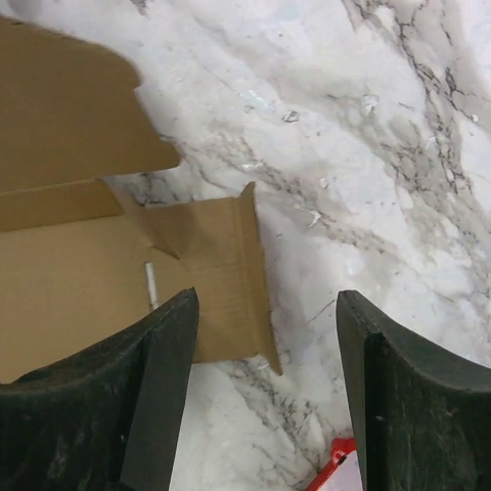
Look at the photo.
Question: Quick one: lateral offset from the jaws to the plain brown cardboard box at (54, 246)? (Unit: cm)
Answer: 12.2 cm left

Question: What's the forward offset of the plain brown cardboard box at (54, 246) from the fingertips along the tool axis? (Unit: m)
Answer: Approximately 0.065 m

